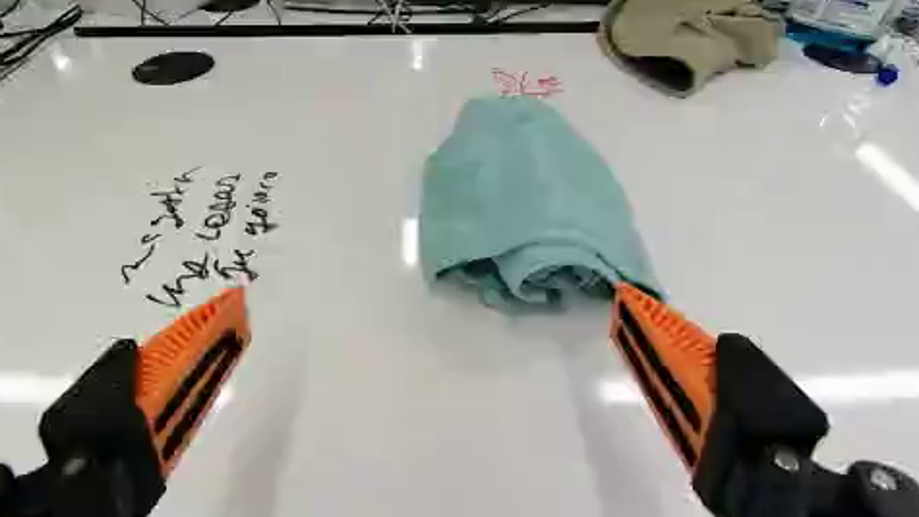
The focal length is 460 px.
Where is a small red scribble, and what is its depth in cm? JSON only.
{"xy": [523, 82], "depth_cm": 52.4}
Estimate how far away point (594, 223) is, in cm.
26.3
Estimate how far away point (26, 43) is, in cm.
59.2
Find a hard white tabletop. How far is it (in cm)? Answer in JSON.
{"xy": [368, 492], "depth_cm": 20.6}
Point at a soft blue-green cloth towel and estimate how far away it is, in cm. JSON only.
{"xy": [531, 202], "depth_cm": 27.4}
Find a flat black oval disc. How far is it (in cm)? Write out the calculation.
Location: (175, 66)
Edge pixels: (132, 67), (211, 67)
Span in pixels = 211 - 132 = 79 px
Physical span ≈ 8.8 cm
Depth = focal length × physical span / span in pixels = 460 × 8.8 / 79 = 51.2 cm
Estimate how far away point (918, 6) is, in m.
0.564
